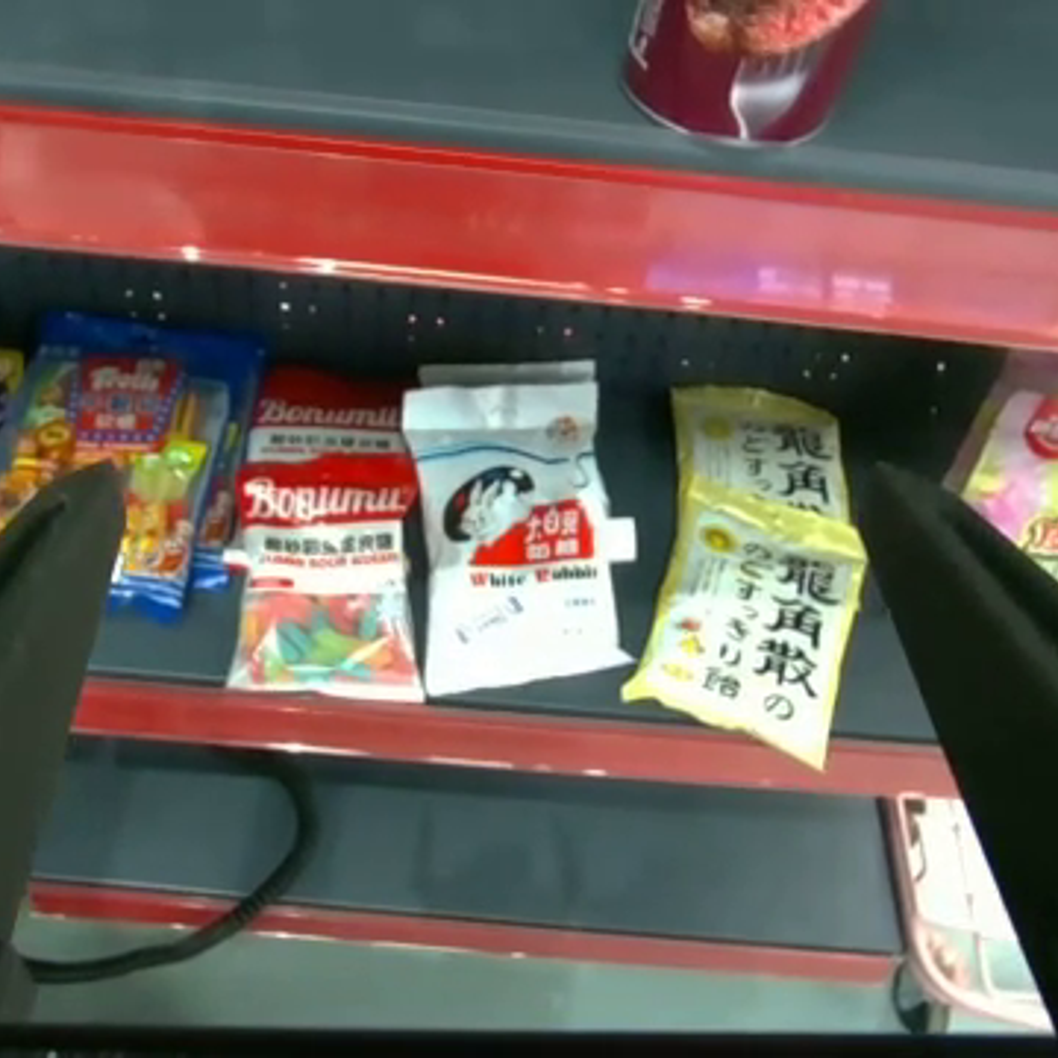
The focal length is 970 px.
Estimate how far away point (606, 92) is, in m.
0.30
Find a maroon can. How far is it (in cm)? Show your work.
Location: (747, 60)
Endpoints: (624, 73), (847, 73)
Apparent size = 847 - 624 = 223 px
True size ≈ 6.2 cm
Distance from the camera = focal length · true size / apparent size = 970 · 6.2 / 223 = 27.0 cm
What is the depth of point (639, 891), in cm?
96.4
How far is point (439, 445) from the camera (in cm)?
68.2
